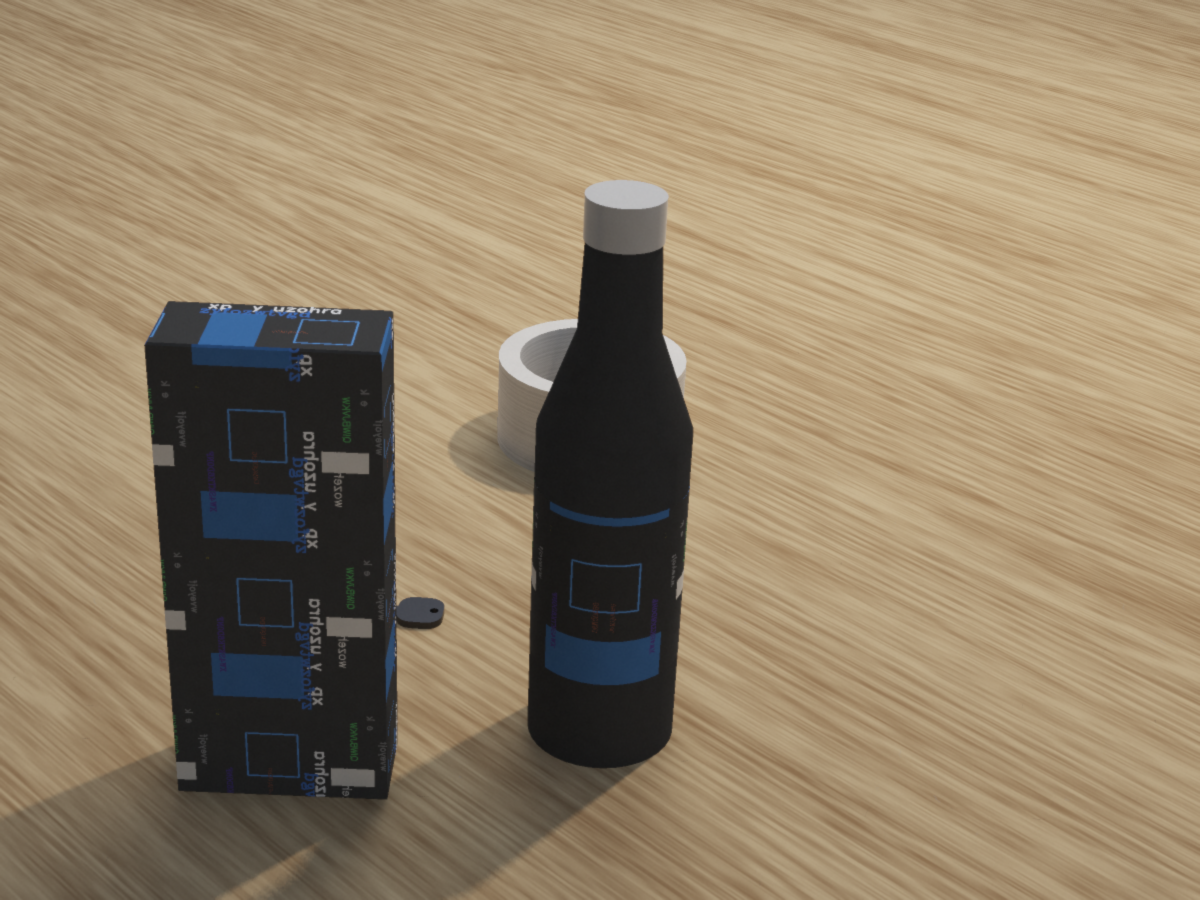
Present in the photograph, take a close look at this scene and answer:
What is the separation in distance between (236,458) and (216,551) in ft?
0.129

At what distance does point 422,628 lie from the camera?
2.770 ft

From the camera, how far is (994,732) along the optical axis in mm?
793

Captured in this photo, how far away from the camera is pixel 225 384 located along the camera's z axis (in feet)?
2.147

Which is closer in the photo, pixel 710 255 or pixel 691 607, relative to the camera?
pixel 691 607

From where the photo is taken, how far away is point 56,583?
865mm

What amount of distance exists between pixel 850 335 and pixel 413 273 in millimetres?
279

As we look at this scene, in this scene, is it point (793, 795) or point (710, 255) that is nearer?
point (793, 795)

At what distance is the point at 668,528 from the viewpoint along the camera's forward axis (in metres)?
0.720

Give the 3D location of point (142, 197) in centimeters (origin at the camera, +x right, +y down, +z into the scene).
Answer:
(-31.4, -17.3, 130.6)

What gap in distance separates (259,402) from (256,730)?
5.48 inches

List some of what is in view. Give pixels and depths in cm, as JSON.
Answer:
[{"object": "box", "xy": [277, 545], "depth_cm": 68.4}, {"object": "key", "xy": [420, 612], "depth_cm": 85.0}]

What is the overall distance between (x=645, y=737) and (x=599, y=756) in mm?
20

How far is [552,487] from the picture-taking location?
0.713 meters

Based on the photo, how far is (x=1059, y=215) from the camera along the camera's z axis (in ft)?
4.429

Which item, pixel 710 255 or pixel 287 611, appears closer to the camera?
pixel 287 611

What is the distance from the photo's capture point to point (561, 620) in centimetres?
73.5

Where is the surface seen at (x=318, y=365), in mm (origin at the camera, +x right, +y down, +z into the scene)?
(-96, -29, 651)
